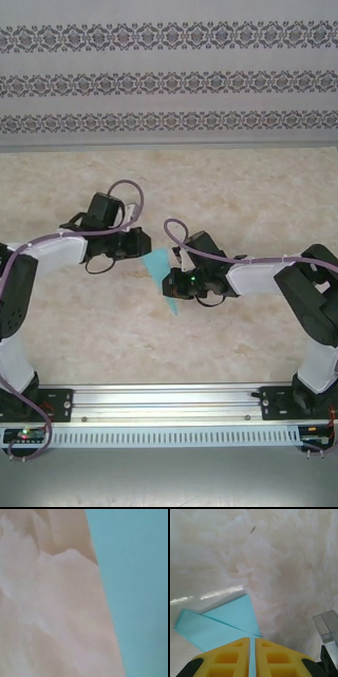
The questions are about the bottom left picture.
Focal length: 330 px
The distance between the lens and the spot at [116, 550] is 0.094 meters.
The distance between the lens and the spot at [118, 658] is 0.096 meters.
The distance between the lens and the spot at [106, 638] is 0.100 meters.
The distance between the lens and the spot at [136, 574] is 0.089 meters.
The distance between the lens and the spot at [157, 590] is 0.084 meters.
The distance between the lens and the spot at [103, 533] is 0.097 meters.
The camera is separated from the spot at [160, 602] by 0.083 meters.
